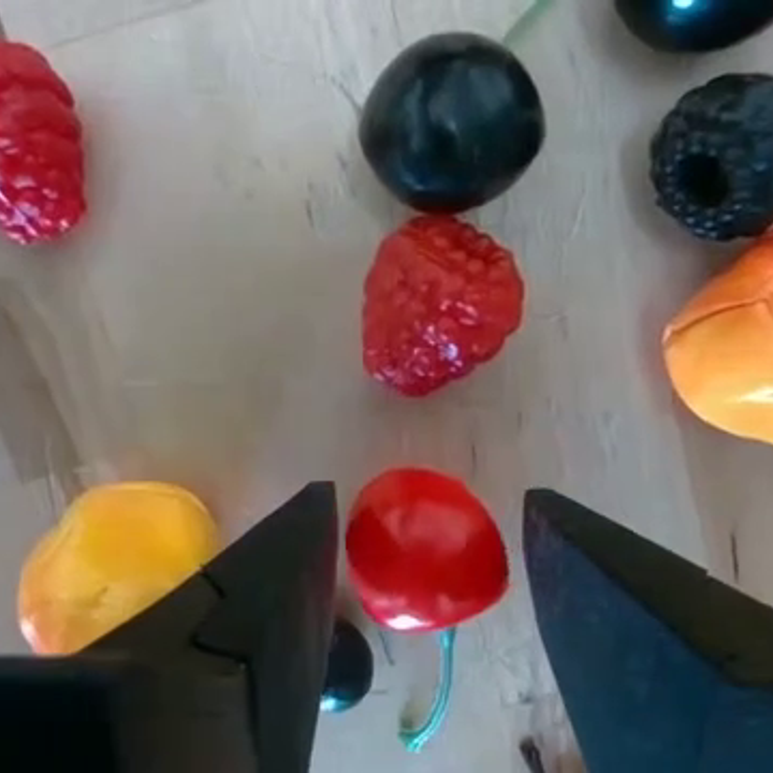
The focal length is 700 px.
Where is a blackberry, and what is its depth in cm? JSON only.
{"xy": [741, 153], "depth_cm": 9.5}
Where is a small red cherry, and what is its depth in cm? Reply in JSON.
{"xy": [426, 546], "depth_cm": 9.8}
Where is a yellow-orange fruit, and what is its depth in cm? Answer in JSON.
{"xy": [117, 563], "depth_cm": 9.5}
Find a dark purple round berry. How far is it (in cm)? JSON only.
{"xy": [451, 119], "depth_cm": 9.1}
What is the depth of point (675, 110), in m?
0.10
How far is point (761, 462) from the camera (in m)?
0.12
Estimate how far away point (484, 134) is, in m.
0.09
